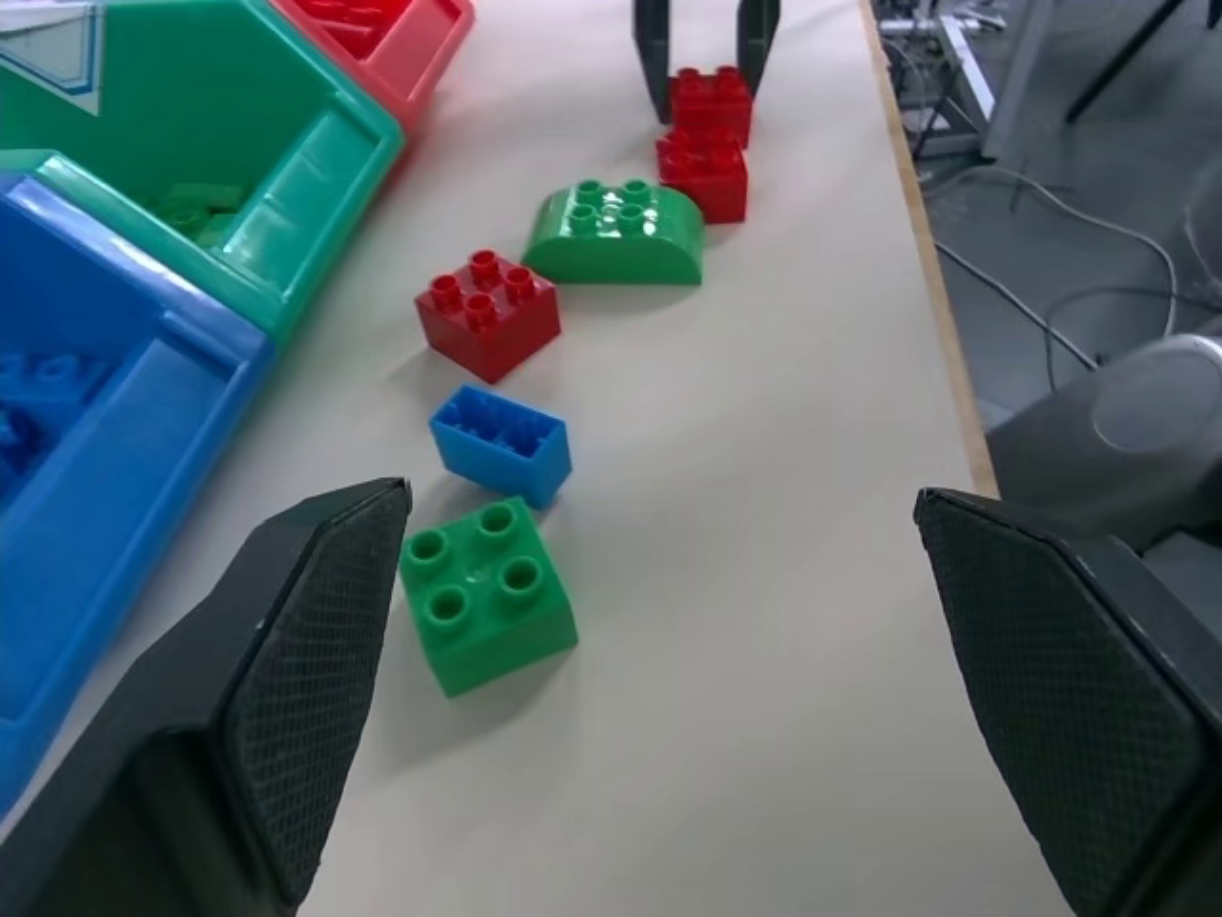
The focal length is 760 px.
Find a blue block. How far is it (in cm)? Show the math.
Location: (503, 444)
Edges: (434, 416), (570, 473)
Size in pixels = sqrt((570 - 434)^2 + (473 - 416)^2) = 147 px
True size ≈ 3.8 cm
Depth = focal length * true size / size in pixels = 760 * 3.8 / 147 = 19.6 cm
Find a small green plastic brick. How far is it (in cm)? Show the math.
Location: (485, 593)
Edges: (453, 524), (514, 668)
Size in pixels = sqrt((514 - 453)^2 + (668 - 524)^2) = 156 px
True size ≈ 3.5 cm
Depth = focal length * true size / size in pixels = 760 * 3.5 / 156 = 17.1 cm
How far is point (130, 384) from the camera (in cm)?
17.8
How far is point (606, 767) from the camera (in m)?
0.154
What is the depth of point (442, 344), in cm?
24.3
